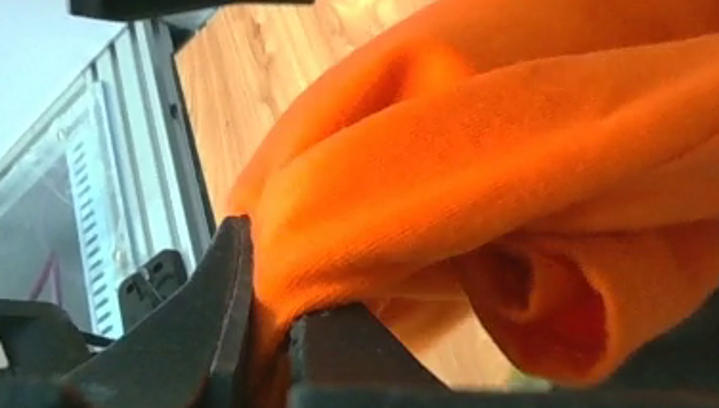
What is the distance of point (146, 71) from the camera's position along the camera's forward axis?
65.2cm

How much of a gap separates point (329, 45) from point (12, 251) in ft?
1.34

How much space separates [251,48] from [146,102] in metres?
0.12

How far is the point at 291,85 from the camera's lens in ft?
1.76

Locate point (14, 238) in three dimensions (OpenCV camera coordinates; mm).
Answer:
(-321, 31, 752)

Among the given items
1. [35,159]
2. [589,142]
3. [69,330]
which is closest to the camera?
[589,142]

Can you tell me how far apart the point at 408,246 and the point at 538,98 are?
2.9 cm

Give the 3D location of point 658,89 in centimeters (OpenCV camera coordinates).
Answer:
(4.3, -1.7, 11.8)

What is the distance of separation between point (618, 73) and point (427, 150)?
0.03 meters

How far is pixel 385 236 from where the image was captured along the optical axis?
105 mm

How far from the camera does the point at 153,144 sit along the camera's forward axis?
0.63m

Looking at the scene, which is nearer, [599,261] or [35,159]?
[599,261]

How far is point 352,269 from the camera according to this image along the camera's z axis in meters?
0.10

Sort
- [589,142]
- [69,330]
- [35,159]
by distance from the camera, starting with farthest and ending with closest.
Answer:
[35,159]
[69,330]
[589,142]

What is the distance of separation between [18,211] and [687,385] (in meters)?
0.63

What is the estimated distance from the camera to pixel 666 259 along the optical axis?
129mm

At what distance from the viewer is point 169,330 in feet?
0.30

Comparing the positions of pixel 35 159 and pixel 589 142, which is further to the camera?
pixel 35 159

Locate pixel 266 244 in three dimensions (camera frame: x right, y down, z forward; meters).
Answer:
(-0.012, 0.005, 0.109)

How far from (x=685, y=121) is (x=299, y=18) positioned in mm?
448

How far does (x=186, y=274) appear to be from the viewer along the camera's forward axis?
577 millimetres

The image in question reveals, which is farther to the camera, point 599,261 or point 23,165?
point 23,165

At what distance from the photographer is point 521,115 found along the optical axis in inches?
4.48
